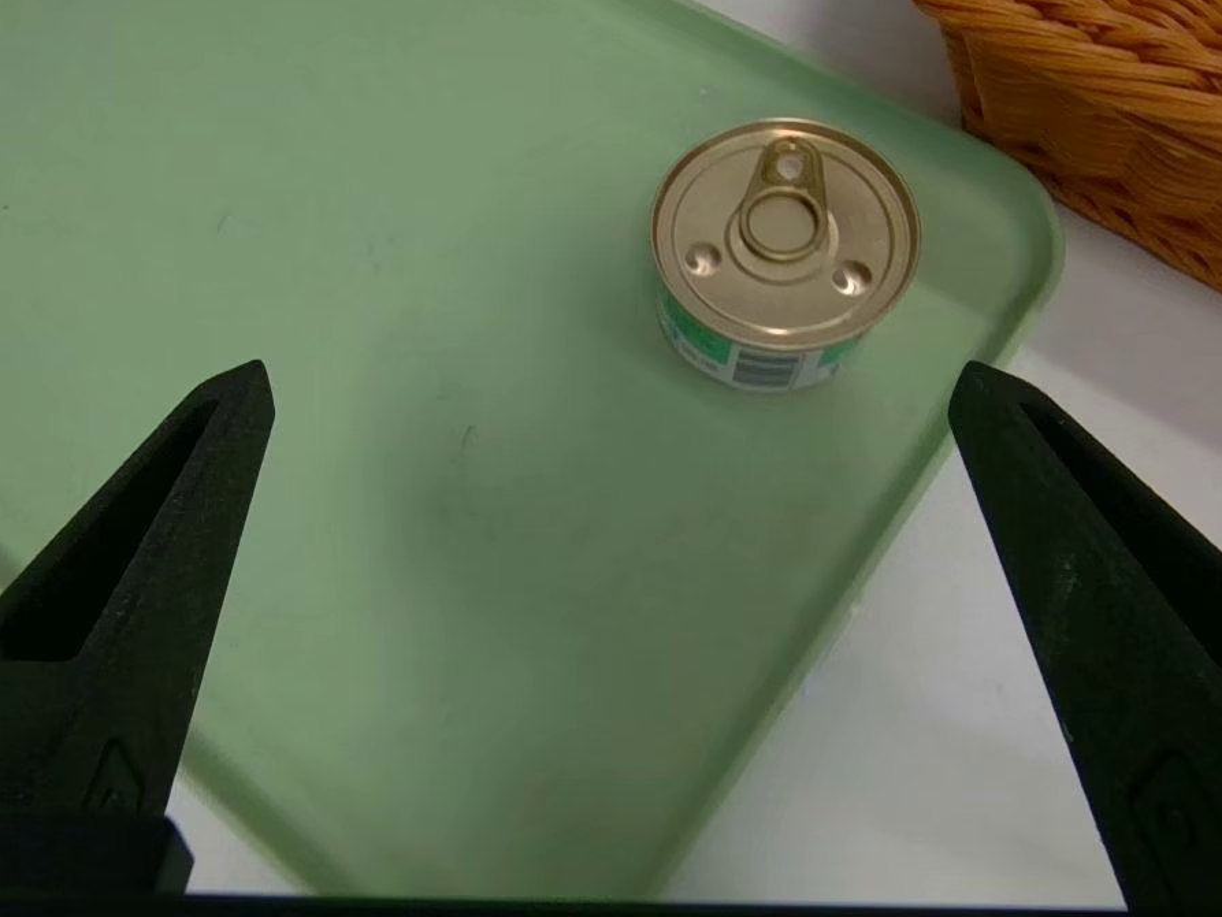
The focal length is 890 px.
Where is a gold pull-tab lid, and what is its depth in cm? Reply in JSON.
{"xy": [782, 207], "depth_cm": 22.4}
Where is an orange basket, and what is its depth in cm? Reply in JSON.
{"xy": [1177, 56], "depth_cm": 17.1}
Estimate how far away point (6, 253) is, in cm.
29.2
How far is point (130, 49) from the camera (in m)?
0.32
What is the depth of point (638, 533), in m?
0.24
